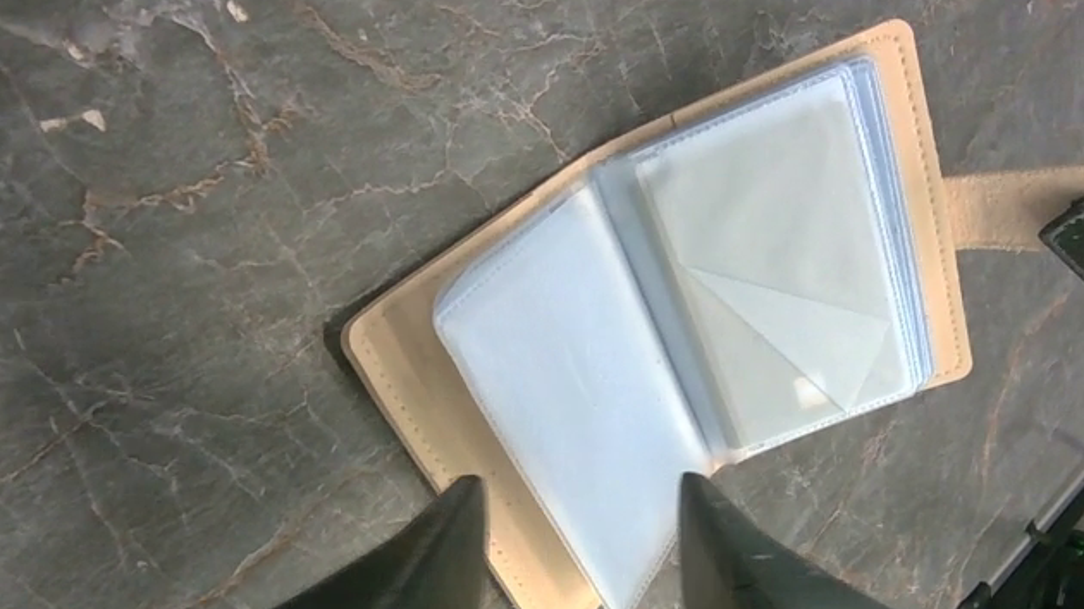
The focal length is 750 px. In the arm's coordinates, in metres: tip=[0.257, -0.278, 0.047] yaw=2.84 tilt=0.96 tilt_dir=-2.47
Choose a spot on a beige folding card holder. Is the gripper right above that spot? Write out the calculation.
Beige folding card holder: pixel (403, 341)
Going straight down, the gripper lands at: (511, 469)
Error right in the picture ≈ -0.020 m
Error up in the picture ≈ 0.029 m
Picture right, in the arm's axes = (cos(yaw), sin(yaw)) = (cos(2.84), sin(2.84)) = (-0.955, 0.297)
Picture up, in the arm's axes = (-sin(yaw), cos(yaw)) = (-0.297, -0.955)
Move = error right × picture right + error up × picture up = -0.020 × (-0.955, 0.297) + 0.029 × (-0.297, -0.955) = (0.010, -0.034) m
Target = tip + move = (0.257, -0.278) + (0.010, -0.034) = (0.267, -0.312) m
Distance to move = √(0.010² + (-0.034)²) = 0.035 m
Lined up (within 0.02 m)? 0.035 ≥ 0.02, so no
